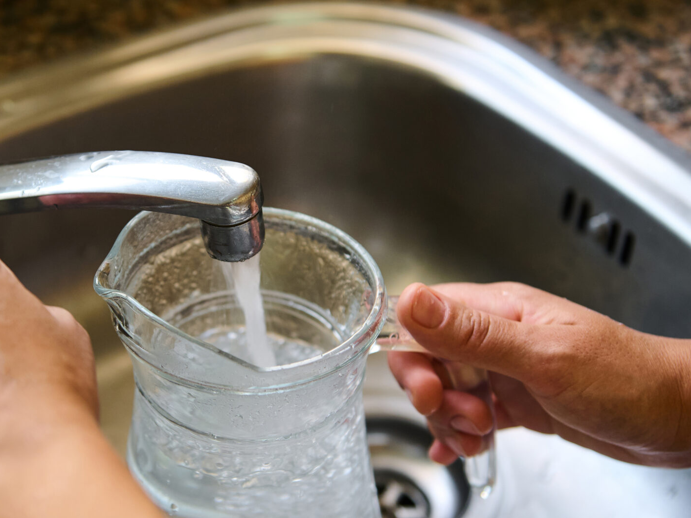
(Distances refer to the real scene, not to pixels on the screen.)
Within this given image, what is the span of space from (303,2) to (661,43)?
30 cm

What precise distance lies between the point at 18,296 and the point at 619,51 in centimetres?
60

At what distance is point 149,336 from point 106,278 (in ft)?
0.11

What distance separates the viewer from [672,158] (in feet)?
2.21

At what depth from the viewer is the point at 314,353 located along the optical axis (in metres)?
0.52

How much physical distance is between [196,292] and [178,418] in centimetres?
10

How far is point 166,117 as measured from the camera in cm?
73

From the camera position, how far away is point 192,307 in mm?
510

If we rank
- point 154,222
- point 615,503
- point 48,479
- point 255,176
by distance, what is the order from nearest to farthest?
point 48,479 → point 255,176 → point 154,222 → point 615,503

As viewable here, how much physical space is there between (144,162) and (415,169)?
0.43 meters

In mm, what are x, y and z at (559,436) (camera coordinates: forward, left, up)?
(677, -147, -124)

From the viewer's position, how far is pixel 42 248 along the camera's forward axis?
693 millimetres

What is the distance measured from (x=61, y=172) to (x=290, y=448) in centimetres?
16

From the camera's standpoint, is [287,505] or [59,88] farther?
[59,88]

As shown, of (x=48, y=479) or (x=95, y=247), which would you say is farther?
(x=95, y=247)

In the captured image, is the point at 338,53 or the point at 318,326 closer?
the point at 318,326

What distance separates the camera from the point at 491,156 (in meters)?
0.75

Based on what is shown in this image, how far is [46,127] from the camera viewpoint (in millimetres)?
666

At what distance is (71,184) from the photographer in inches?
15.2

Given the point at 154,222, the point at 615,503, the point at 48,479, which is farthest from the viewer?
the point at 615,503

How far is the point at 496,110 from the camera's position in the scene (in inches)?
28.5

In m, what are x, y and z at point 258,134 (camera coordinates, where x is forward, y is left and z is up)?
(0.77, 0.07, 0.10)

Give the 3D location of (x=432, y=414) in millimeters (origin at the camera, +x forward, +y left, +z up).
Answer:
(612, -55, -99)
